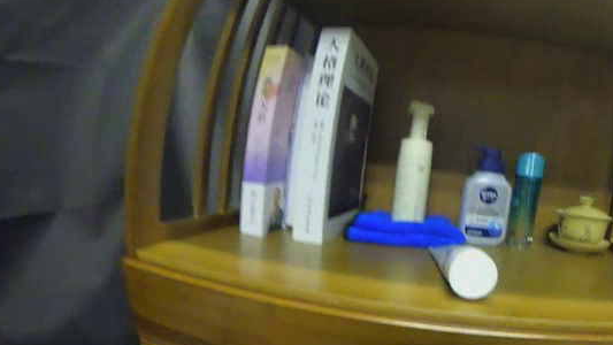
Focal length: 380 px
depth reading for the white tube @ (466, 270): 23.8 cm
the wooden cabinet @ (244, 343) distance to camera: 25.2 cm
camera range gap the countertop @ (588, 291) over the spot at pixel (528, 339): 5.5 cm
measured distance the white tube @ (466, 270) to the countertop @ (588, 291): 12.3 cm
the spot at pixel (482, 140) z distance from camera: 52.6 cm
